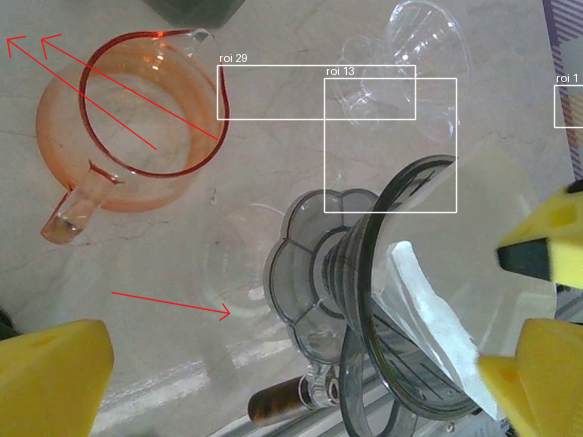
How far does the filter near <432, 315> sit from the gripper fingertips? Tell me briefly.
0.064 meters in a straight line.

